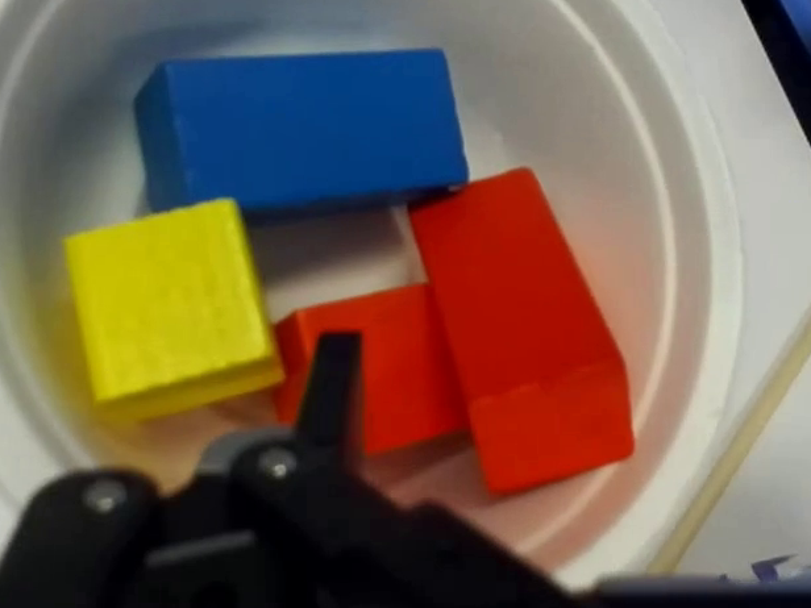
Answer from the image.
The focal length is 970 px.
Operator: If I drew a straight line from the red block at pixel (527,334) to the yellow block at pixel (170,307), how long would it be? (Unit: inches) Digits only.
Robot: 2.6
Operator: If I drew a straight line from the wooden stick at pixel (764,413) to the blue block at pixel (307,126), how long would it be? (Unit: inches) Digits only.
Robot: 6.3
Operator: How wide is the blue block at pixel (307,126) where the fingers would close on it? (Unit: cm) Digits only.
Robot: 3.1
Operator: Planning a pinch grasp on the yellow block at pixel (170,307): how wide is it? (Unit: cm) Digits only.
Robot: 3.1
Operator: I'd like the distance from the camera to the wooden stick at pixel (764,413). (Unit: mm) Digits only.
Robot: 271
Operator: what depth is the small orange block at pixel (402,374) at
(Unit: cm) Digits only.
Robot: 18.4
